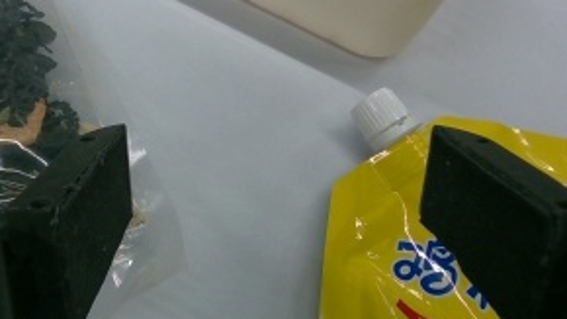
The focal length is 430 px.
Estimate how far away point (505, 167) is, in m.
0.078
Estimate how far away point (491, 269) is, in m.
0.078
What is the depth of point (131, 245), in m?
0.143
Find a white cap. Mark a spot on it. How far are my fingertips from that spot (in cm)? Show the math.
Where the fingertips would meet: at (273, 147), depth ≈ 11.2 cm
White cap: at (382, 118), depth ≈ 16.4 cm
Forward = object depth − fingertip depth = 16.4 − 11.2 = 5.2 cm
Right of the fingertips ≈ 4.6 cm
Down from the fingertips ≈ -0.8 cm
Distance = √(forward² + right² + down²) = √(5.2² + 4.6² + (-0.8)²) = 7.0 cm
